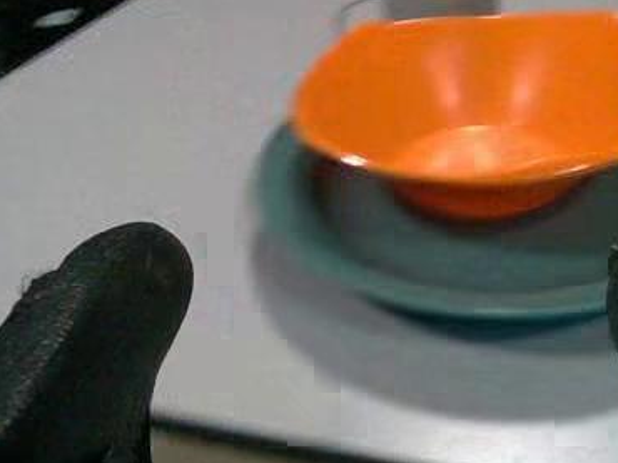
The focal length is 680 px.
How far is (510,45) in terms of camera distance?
0.375 metres

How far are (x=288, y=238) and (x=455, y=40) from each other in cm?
16.8

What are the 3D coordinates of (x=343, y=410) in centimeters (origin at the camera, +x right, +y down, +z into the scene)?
(1.3, 6.6, 25.6)

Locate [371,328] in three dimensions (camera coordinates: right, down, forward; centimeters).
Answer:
(2.7, 4.1, 28.8)

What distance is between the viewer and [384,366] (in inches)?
10.63

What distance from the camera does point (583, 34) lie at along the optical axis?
35.7 centimetres

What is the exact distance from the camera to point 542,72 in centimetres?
36.5

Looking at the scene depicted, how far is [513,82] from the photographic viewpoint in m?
0.372

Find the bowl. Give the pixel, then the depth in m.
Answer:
(490, 106), 0.375 m

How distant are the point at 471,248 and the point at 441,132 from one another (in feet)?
0.300

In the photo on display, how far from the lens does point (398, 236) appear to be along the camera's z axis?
323mm

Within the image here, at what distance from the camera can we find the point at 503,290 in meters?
0.282

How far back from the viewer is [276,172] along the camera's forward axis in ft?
1.137

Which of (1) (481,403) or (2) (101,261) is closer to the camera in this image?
(2) (101,261)

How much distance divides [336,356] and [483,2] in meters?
0.244

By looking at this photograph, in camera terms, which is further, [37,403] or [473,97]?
[473,97]

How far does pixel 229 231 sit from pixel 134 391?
274 mm

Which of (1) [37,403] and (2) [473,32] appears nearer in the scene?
(1) [37,403]
